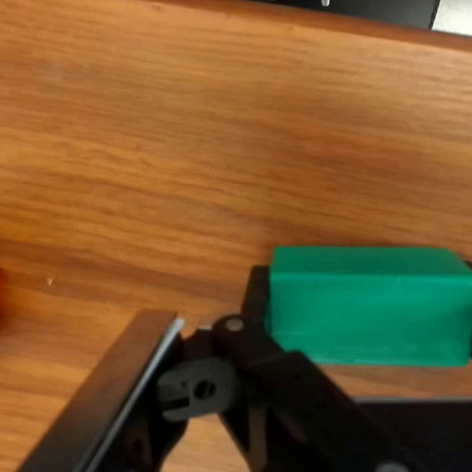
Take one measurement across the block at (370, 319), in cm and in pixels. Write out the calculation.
Actual size ≈ 4.2 cm
Edges: (370, 365), (372, 247)
Size in the image = √((372 − 370)² + (365 − 247)²) = 118 px
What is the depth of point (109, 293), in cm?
19.4
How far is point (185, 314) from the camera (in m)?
0.193
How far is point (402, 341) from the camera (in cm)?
15.3
